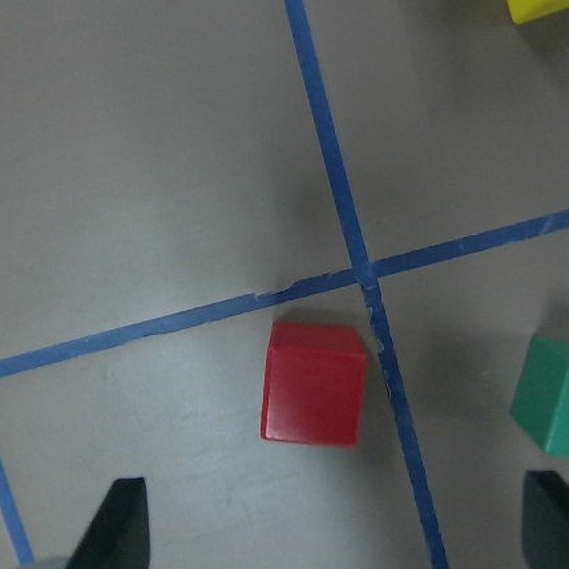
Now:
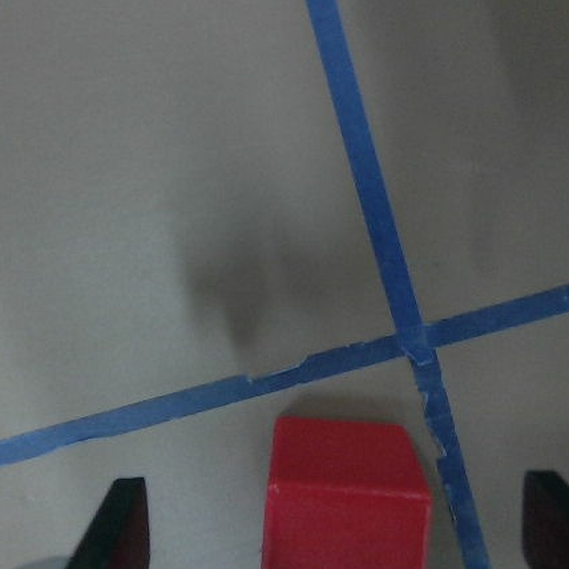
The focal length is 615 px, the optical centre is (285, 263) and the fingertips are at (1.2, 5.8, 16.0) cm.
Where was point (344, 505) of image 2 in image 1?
[313, 361]
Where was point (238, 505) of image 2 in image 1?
[246, 382]
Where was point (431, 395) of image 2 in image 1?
[374, 309]
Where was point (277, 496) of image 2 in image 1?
[271, 356]
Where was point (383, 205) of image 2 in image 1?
[344, 184]
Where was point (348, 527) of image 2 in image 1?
[315, 375]
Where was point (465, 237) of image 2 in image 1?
[397, 208]
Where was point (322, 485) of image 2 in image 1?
[300, 349]
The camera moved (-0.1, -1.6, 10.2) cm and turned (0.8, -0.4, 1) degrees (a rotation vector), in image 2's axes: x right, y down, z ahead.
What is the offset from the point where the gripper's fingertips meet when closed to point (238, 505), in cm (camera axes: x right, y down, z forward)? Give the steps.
In image 1: (246, 382)
Lens distortion: small
Corrected for the turn = (246, 382) rotated by (-0.8, 0.4, -1) degrees = (252, 392)
Shift in y = 392 − 505 = -113 px
Pixels from centre = 392 − 263 = 129 px
Depth = (focal length × move down − pixels from centre × move ahead) ÷ shift = (615 × (-1.6) − 129 × 10.2) ÷ (-113) = (-984 − 1315.8) ÷ (-113) = -2299.8 ÷ (-113) = 20.4 cm
Right of the camera = (x − centre x) × depth ÷ focal length = (238 − 285) × 20.4 ÷ 615 = -1.6 cm
Down from the camera = (y − centre y) × depth ÷ focal length = (505 − 263) × 20.4 ÷ 615 = 8.0 cm
Offset = (right, down, depth) − fingertips = (-1.6, 8.0, 20.4) − (1.2, 5.8, 16.0) = (-2.8, 2.2, 4.4) cm
Between the fingers? no
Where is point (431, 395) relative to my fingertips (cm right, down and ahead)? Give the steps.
In image 1: (374, 309)
Lens distortion: small
Corrected for the turn = (374, 309) rotated by (-0.8, 0.4, -1) degrees = (379, 316)
Shift in y = 316 − 395 = -79 px
Pixels from centre = 316 − 263 = 53 px
Depth = (focal length × move down − pixels from centre × move ahead) ÷ shift = (615 × (-1.6) − 53 × 10.2) ÷ (-79) = (-984 − 540.6) ÷ (-79) = -1524.6 ÷ (-79) = 19.3 cm
Right of the camera = (x − centre x) × depth ÷ focal length = (431 − 285) × 19.3 ÷ 615 = 4.6 cm
Down from the camera = (y − centre y) × depth ÷ focal length = (395 − 263) × 19.3 ÷ 615 = 4.1 cm
Offset = (right, down, depth) − fingertips = (4.6, 4.1, 19.3) − (1.2, 5.8, 16.0) = (3.4, -1.7, 3.3) cm
Between the fingers? no
